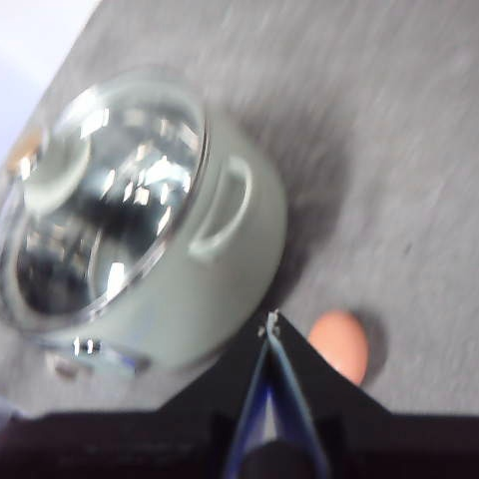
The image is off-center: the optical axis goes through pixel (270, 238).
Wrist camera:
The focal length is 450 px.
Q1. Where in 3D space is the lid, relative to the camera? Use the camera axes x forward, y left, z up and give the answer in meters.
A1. (0.450, 0.168, 0.048)

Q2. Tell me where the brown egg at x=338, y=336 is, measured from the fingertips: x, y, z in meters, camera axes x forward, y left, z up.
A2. (0.182, -0.048, -0.043)

